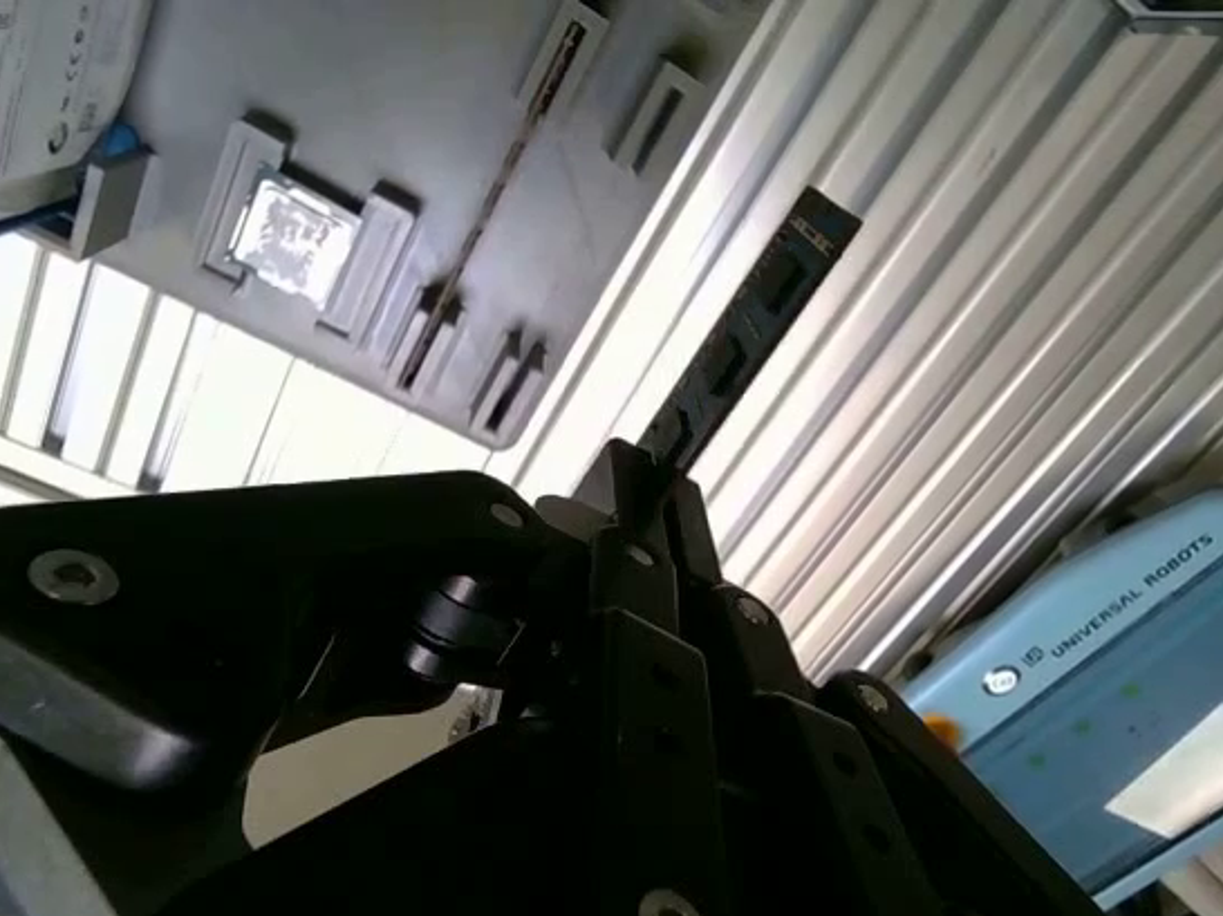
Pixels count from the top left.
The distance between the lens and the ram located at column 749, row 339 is 5.5 in.
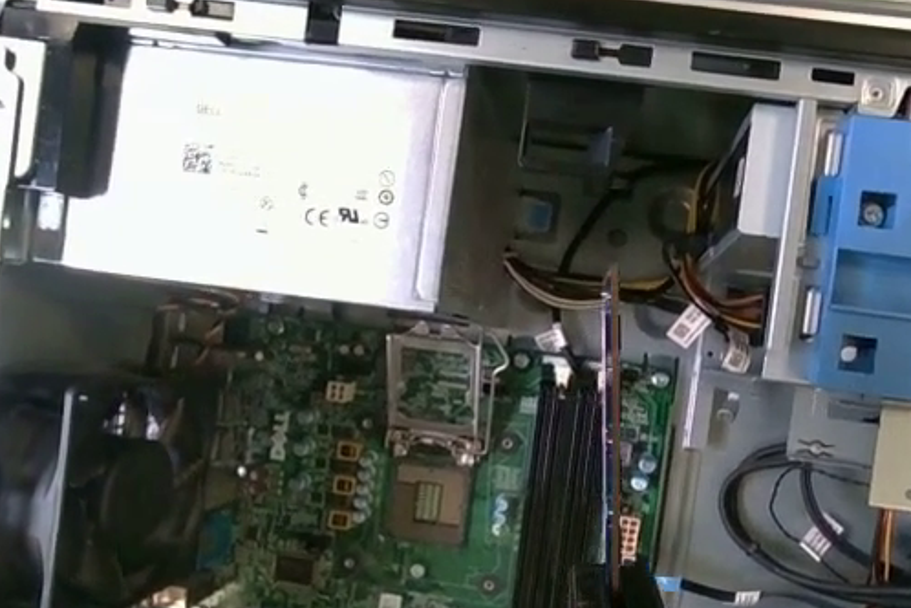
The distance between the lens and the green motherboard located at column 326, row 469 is 15.0 in.
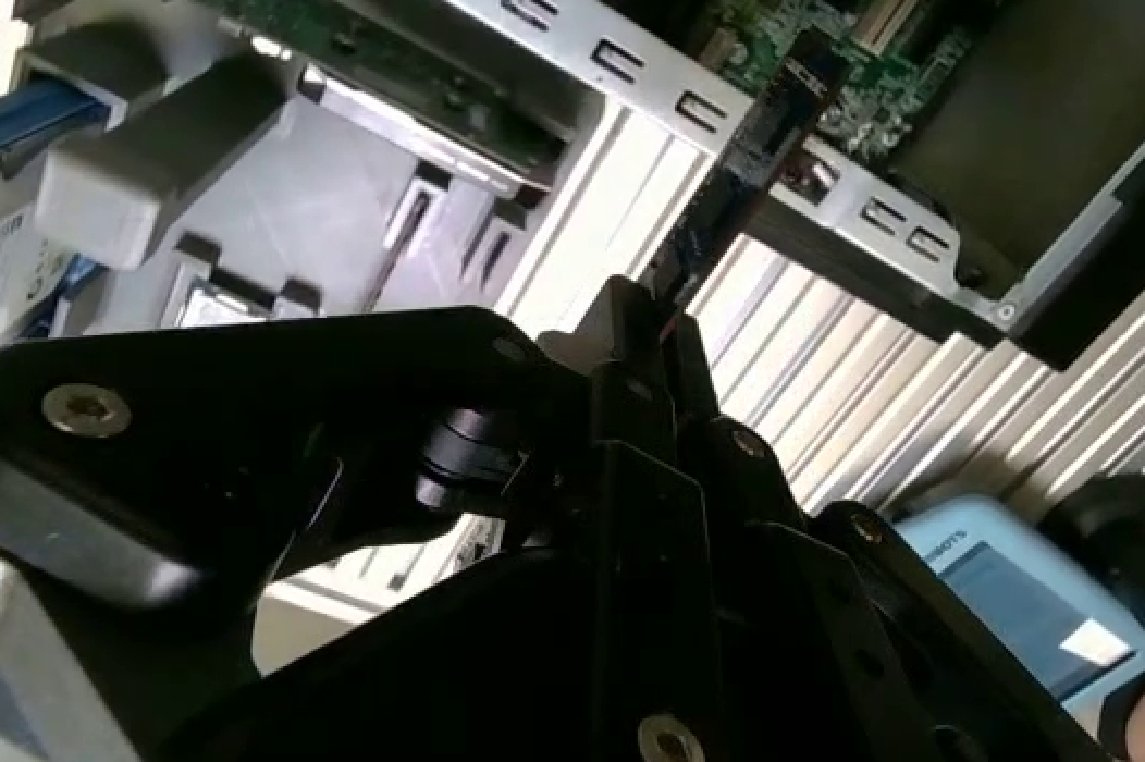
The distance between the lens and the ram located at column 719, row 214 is 5.8 in.
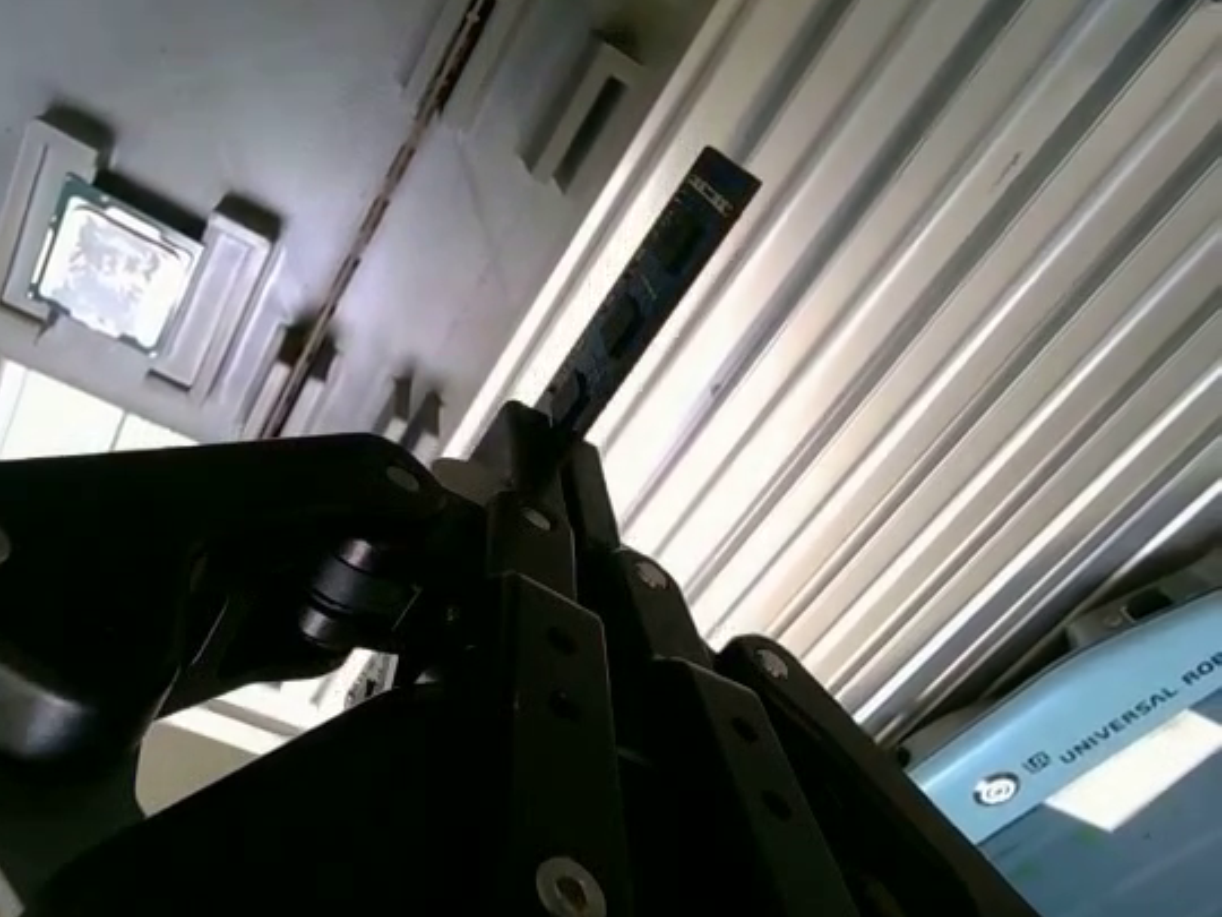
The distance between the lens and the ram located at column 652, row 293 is 5.4 in.
